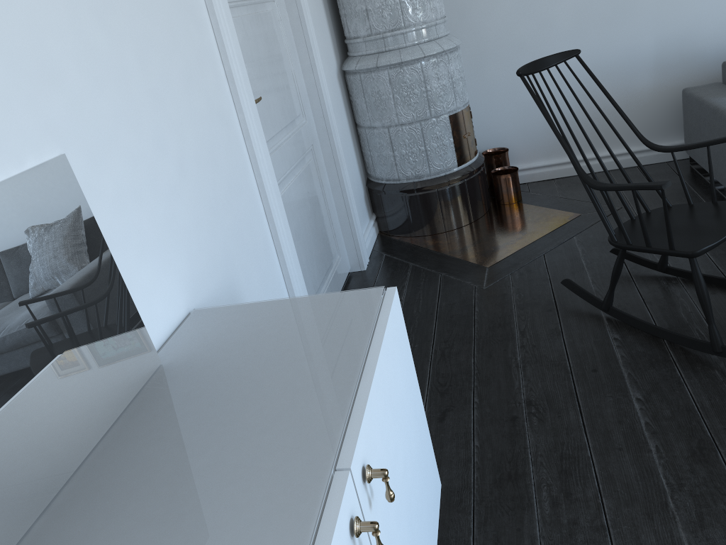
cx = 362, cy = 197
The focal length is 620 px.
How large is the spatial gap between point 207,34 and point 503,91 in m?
2.47

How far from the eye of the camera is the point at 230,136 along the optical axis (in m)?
2.05

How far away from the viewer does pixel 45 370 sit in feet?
3.57

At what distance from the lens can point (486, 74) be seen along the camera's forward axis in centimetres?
401

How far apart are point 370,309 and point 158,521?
439 cm

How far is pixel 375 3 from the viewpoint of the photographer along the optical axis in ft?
11.1

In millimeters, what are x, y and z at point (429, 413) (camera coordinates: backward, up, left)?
(-2181, -751, -232)

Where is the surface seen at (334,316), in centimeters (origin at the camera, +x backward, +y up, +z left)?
(-1062, -202, 48)

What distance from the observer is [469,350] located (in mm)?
2490

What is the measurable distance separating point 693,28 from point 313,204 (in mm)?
2552

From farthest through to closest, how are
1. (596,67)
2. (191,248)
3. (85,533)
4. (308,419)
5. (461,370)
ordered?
(308,419) → (85,533) → (596,67) → (461,370) → (191,248)

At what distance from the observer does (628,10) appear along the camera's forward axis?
3.75 m

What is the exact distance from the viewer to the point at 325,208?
3.14 metres

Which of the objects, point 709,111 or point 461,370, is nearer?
point 461,370

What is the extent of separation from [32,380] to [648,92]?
379 cm

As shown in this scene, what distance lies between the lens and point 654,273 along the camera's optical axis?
8.96 ft

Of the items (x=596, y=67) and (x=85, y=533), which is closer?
(x=596, y=67)

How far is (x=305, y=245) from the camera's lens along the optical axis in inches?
109

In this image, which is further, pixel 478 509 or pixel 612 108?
pixel 612 108

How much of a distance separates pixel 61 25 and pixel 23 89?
0.68 feet

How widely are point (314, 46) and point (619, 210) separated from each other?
6.17 ft

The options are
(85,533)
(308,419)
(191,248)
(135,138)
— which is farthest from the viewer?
(308,419)

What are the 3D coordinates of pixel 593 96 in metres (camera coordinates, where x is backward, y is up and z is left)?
(-3.95, 0.64, -1.45)
